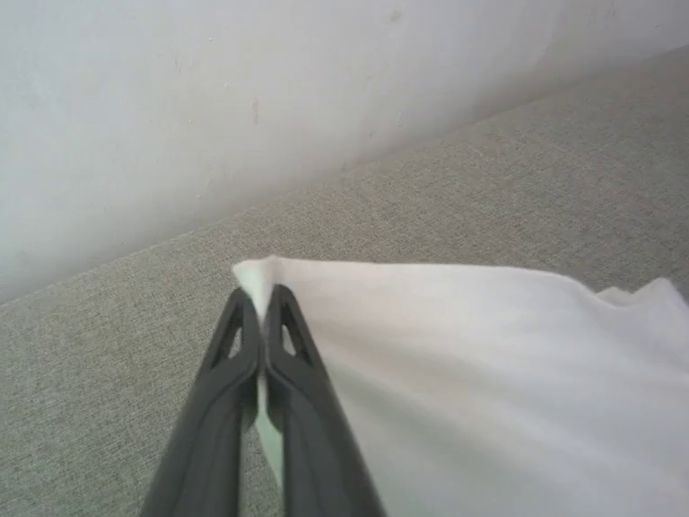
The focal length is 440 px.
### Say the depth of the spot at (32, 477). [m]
0.156

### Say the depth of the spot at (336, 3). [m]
0.298

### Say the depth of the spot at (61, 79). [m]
0.244

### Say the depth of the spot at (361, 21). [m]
0.320

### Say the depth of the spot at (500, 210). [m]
0.266

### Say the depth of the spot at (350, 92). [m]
0.366

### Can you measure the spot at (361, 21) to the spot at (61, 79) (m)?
0.210

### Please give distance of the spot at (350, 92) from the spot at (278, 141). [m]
0.072

